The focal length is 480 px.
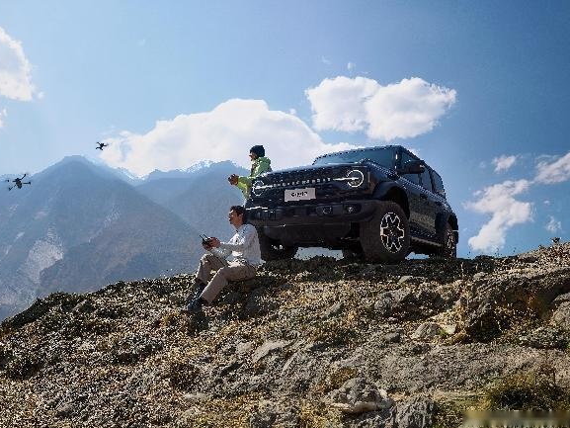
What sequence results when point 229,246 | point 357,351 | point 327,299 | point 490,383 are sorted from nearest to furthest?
point 490,383 < point 357,351 < point 327,299 < point 229,246

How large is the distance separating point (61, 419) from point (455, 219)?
8.74 metres

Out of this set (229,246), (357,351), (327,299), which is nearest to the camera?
(357,351)

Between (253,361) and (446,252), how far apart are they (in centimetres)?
630

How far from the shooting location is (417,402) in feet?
9.27

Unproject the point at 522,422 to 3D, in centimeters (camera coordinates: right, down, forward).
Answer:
(121, 106, 246)

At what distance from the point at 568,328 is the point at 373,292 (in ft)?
6.87

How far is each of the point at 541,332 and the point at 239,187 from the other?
6.57m

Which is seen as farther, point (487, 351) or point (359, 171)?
point (359, 171)

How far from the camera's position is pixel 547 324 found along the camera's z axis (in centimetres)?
368

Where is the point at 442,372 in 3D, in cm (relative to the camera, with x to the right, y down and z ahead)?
(108, 109, 332)

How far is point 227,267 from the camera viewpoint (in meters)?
6.25

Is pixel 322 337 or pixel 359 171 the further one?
pixel 359 171

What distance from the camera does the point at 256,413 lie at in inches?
127

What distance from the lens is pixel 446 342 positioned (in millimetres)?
3798

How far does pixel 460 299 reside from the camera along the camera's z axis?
4269 millimetres

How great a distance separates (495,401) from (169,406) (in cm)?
242

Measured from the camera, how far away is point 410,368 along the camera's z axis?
3450 millimetres

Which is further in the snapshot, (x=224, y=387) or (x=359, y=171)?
(x=359, y=171)

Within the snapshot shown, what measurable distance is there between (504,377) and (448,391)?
0.38m

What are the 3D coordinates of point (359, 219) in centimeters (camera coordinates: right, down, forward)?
(101, 8, 653)

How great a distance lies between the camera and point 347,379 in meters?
3.49

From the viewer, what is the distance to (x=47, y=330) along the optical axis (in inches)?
266
